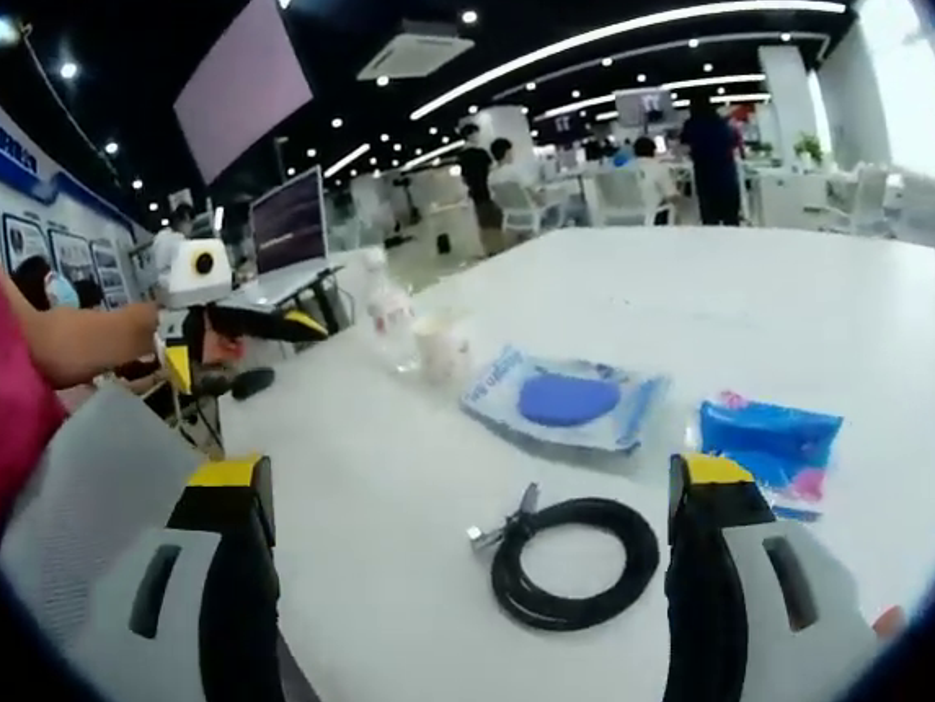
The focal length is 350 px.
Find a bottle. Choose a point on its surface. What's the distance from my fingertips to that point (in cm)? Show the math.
Where the fingertips would meet: pixel (495, 450), depth ≈ 12.8 cm
Bottle: pixel (390, 312), depth ≈ 46.7 cm
Forward = object depth - fingertip depth = 46.7 - 12.8 = 33.9 cm
Right of the fingertips ≈ -11.6 cm
Down from the fingertips ≈ -5.1 cm
Straight-line distance = √(forward² + right² + down²) = √(33.9² + (-11.6)² + (-5.1)²) = 36.2 cm
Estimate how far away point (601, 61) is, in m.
3.99
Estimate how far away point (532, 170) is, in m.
3.04
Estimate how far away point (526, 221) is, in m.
3.10
